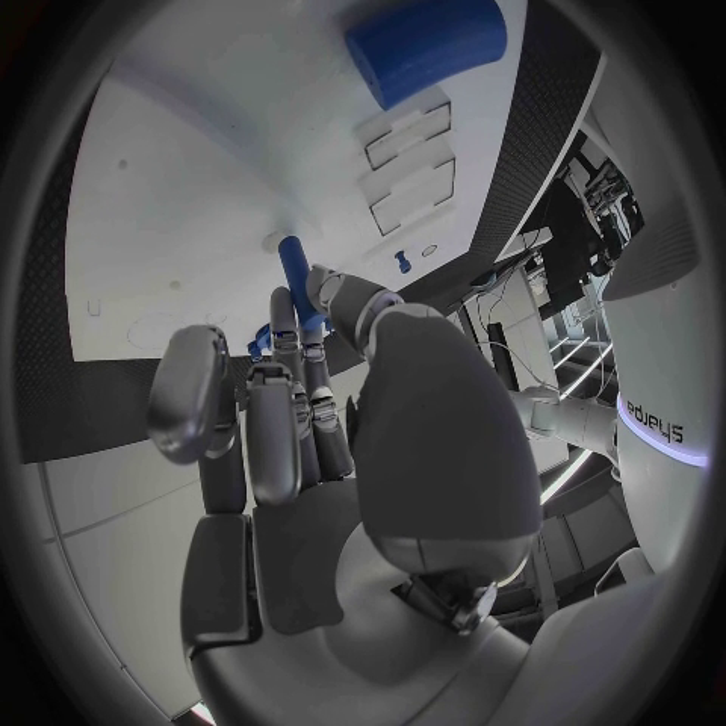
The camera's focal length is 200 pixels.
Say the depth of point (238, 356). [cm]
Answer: 30.5
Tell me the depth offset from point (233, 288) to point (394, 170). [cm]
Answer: -4.9
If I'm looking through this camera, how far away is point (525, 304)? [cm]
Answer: 106.9
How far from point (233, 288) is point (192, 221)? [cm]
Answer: 7.6
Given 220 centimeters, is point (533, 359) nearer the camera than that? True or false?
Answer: true
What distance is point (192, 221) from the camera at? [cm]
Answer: 8.5
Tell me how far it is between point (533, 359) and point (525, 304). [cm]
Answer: 29.7
